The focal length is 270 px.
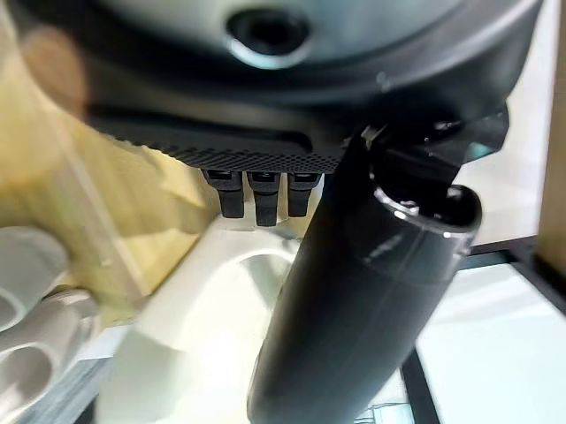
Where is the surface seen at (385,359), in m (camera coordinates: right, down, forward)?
(0.019, 0.029, 0.057)

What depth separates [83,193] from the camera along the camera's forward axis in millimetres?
154

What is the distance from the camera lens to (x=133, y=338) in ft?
0.421

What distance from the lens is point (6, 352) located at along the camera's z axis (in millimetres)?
322

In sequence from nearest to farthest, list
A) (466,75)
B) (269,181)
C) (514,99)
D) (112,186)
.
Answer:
(466,75)
(269,181)
(112,186)
(514,99)

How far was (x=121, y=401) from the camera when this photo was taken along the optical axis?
0.122 metres

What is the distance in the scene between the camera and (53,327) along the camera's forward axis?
35.6 centimetres

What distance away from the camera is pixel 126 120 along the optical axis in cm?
5.5

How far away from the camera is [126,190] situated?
0.170 m

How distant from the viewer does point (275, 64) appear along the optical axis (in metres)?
0.047

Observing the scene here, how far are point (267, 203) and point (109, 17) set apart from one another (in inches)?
4.86

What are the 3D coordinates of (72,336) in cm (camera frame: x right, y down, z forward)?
(-31.6, 16.0, 37.8)

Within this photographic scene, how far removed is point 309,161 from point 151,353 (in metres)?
0.121

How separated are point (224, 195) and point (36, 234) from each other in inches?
15.57

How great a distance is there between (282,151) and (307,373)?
0.054 metres

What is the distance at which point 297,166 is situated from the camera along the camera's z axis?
0.082 metres

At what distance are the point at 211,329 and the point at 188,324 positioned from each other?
26 mm

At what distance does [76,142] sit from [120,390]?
0.134 metres

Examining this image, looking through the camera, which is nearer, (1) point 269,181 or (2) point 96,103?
(2) point 96,103

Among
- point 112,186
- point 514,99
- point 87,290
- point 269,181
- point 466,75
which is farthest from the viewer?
point 87,290

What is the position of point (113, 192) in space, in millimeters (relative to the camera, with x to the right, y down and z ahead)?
(-112, -19, 164)

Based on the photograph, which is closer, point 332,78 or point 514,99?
point 332,78
